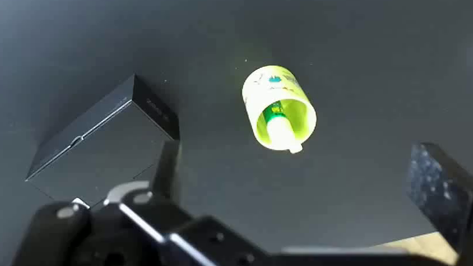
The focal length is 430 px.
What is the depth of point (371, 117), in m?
0.709
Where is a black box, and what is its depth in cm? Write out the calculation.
Position in the image: (101, 152)
Edge pixels: (49, 195), (166, 106)
Size in pixels = √((166 − 49)² + (195 − 106)²) = 147 px
True size ≈ 21.0 cm
Depth = focal length × true size / size in pixels = 430 × 21.0 / 147 = 61.4 cm
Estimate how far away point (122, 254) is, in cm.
11.4
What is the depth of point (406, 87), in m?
0.686
